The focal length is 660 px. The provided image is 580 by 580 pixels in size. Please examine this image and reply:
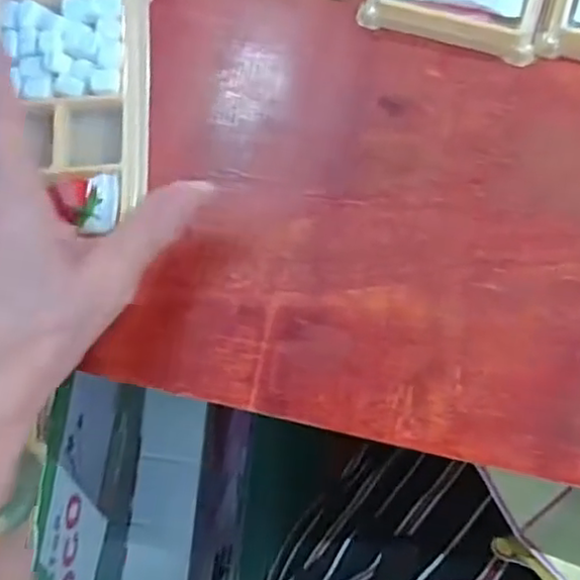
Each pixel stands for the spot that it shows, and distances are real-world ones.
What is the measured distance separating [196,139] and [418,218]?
0.361 ft

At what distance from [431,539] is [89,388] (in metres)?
0.27

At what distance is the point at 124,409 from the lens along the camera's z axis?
0.63 meters

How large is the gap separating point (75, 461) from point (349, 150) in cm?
33.3

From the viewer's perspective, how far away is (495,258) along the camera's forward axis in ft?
0.94

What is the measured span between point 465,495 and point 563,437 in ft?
0.55

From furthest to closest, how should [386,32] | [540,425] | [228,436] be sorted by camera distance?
[228,436] → [386,32] → [540,425]

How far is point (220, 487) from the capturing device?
762 millimetres

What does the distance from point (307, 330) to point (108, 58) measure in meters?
0.16

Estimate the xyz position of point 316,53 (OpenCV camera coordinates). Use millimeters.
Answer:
(13, -113, 309)

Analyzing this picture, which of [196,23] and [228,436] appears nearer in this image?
[196,23]

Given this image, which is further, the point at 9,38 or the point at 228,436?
the point at 228,436

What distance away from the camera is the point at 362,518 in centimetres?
45.7

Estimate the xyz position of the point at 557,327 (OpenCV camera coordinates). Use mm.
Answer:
(113, 16, 279)

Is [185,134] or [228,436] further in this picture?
[228,436]

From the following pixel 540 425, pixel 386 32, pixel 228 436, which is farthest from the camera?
pixel 228 436

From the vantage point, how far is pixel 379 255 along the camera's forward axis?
29.1 centimetres

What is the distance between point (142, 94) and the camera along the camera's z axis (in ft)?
1.02

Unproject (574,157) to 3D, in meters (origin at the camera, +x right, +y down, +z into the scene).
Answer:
(0.126, -0.059, 0.286)

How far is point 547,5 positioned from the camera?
0.28m

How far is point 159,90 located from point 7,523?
0.20m

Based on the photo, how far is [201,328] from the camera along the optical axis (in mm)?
298

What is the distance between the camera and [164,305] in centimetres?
30.1
